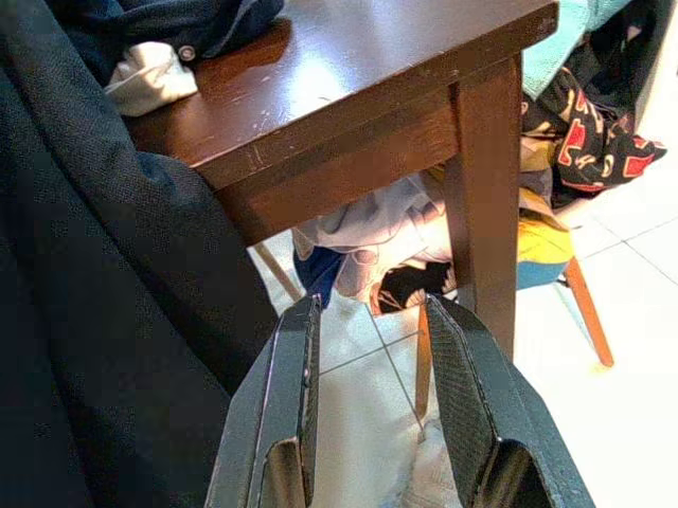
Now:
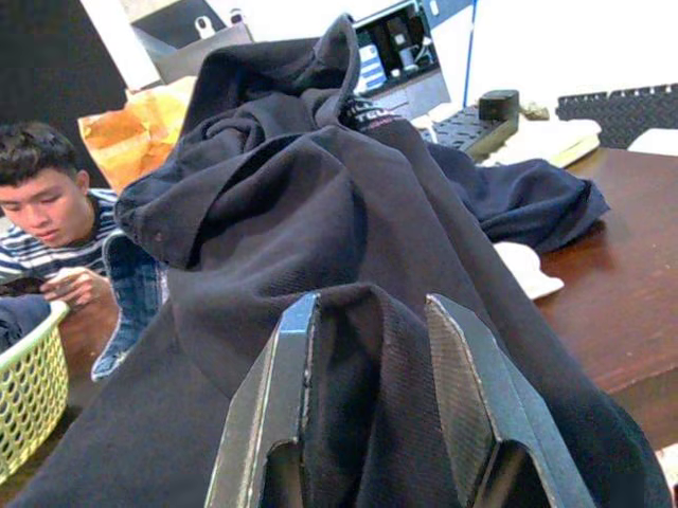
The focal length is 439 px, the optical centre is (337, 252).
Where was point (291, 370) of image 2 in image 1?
on the gripper
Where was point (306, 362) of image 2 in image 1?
on the gripper
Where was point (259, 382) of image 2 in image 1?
on the gripper
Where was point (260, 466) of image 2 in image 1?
on the gripper
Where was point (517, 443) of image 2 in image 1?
on the gripper
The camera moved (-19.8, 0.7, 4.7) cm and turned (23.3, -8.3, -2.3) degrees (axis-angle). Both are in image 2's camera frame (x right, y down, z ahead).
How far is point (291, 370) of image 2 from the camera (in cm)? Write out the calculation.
Match in image 1: it moves with the camera, so can't triangulate
Estimated depth ≈ 7.8 cm
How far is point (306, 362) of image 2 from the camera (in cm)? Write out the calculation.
Match in image 1: it moves with the camera, so can't triangulate
Estimated depth ≈ 8.1 cm
